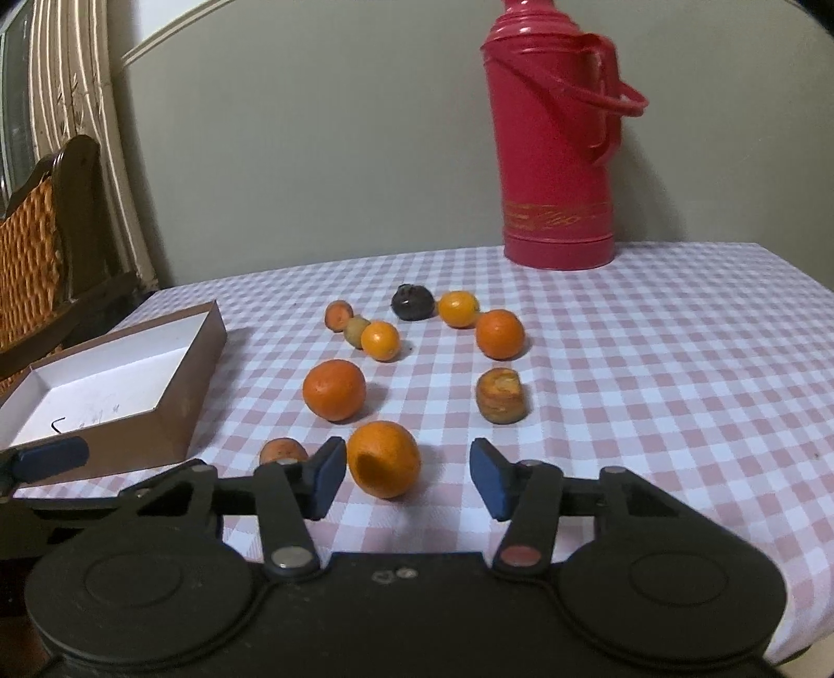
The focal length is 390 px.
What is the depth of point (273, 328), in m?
0.413
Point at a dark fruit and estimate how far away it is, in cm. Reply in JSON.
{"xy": [413, 301], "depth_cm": 36.2}
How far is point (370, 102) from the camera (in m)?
0.500
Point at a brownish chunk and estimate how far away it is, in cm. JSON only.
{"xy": [502, 395], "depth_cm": 21.9}
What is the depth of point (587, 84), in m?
0.323
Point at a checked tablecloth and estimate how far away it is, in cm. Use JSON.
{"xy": [652, 365], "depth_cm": 24.6}
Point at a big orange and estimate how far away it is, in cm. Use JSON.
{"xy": [334, 390], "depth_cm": 23.9}
